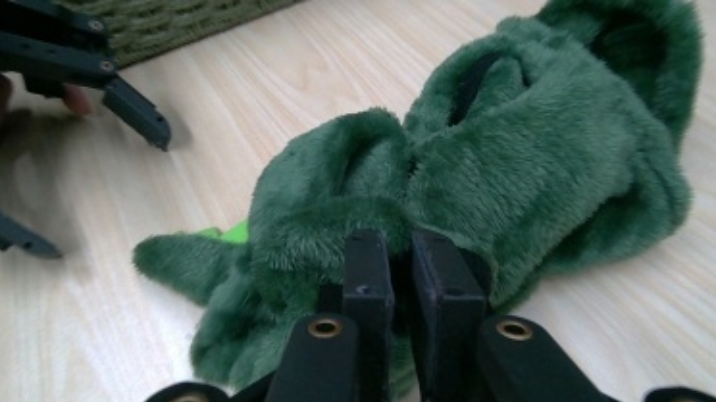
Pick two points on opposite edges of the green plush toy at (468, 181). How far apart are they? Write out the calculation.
Actual size ≈ 24.1 cm
Edge pixels: (197, 302), (697, 80)
Size in pixels = √((697 − 197)² + (302 − 80)²) = 547 px
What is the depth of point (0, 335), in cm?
19.2
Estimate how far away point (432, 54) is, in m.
0.276
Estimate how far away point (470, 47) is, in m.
0.192
